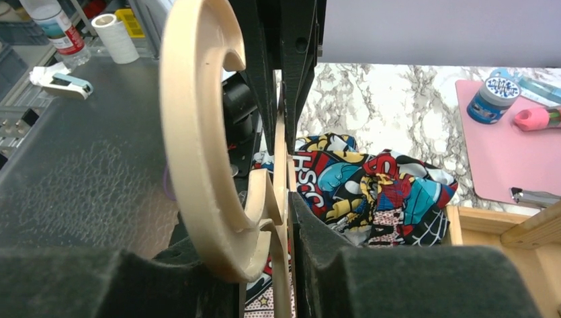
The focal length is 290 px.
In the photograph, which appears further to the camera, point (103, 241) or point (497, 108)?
point (497, 108)

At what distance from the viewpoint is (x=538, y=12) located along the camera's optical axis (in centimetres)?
62.4

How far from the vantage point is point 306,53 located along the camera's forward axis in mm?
192

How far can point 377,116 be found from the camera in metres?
0.611

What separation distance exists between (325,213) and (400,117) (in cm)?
29.2

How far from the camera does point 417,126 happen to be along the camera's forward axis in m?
0.591

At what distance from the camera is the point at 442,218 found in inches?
16.18

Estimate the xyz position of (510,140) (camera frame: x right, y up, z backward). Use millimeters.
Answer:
(449, 35, -560)

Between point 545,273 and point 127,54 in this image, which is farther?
point 127,54

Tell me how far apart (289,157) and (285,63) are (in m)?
0.070

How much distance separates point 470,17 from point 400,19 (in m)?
0.152

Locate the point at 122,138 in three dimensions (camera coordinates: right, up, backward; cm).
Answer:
(-32.8, 4.3, -60.3)

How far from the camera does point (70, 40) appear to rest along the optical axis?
2.285ft

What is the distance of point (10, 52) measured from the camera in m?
1.837

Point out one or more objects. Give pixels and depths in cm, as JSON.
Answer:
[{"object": "hook", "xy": [196, 132], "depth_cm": 4.8}, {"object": "shorts", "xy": [372, 193], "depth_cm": 43.3}]

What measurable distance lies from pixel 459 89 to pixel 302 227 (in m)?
0.700

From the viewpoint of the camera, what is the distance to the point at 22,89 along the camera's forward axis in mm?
1874

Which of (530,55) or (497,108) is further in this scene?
(530,55)
